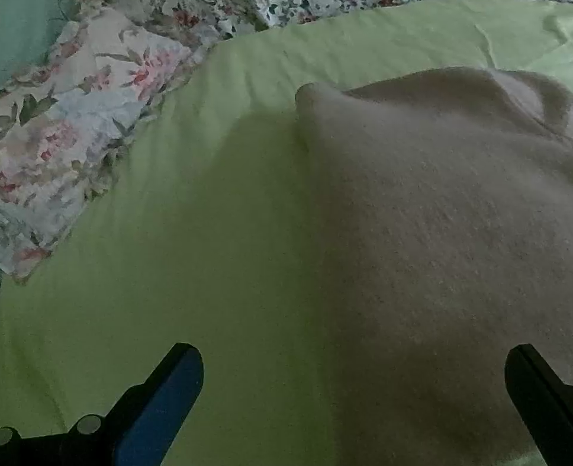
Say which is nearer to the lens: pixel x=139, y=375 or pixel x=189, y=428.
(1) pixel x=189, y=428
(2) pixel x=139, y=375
(1)

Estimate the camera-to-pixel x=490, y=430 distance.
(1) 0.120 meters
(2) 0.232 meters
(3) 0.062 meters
(1)

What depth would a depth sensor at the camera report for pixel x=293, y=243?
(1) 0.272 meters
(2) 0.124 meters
(1)

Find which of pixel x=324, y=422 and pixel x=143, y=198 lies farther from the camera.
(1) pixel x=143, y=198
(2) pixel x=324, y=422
(1)

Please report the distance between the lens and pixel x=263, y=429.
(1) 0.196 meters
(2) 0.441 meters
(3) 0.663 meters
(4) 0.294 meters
(1)

